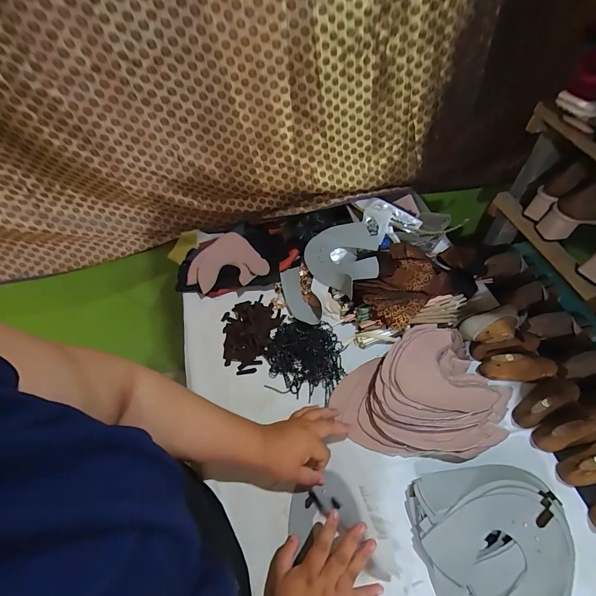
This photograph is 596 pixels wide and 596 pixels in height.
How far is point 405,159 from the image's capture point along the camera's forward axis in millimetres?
811

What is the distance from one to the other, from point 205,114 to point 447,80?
0.517 meters

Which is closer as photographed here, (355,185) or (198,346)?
(198,346)

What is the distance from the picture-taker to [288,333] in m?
0.688

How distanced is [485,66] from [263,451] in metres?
0.858

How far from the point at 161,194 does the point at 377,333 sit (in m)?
0.600

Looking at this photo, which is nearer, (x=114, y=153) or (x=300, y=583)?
(x=300, y=583)

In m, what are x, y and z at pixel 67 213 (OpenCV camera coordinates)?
(-0.574, -0.211, 0.808)

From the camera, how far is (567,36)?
2.022 ft

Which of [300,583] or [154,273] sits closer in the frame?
[300,583]

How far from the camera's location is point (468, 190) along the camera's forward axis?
3.331ft

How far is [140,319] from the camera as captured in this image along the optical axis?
1229 mm

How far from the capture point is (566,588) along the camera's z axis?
0.406 m

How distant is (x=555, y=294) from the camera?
0.858m

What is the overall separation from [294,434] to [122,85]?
27.21 inches

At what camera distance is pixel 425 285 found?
0.676 meters

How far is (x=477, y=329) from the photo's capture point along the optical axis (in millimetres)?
597

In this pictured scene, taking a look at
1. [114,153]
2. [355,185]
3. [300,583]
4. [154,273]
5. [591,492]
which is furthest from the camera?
[154,273]

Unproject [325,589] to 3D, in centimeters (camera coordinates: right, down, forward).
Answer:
(3.4, 36.2, 40.3)

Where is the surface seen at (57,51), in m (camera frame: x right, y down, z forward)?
(-0.400, -0.409, 0.539)

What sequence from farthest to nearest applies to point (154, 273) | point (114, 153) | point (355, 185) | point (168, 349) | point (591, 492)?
1. point (168, 349)
2. point (154, 273)
3. point (355, 185)
4. point (114, 153)
5. point (591, 492)

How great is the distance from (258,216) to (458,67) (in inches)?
22.02

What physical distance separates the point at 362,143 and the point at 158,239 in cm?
60.5
